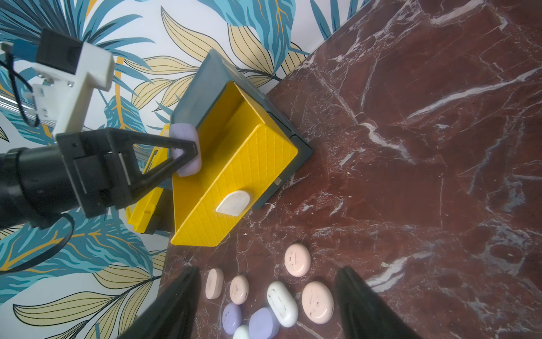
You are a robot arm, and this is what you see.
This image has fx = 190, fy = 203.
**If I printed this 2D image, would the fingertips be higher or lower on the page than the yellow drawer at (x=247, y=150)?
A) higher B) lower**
B

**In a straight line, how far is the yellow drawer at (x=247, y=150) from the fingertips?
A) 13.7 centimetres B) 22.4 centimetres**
A

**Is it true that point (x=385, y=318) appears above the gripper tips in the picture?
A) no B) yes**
A

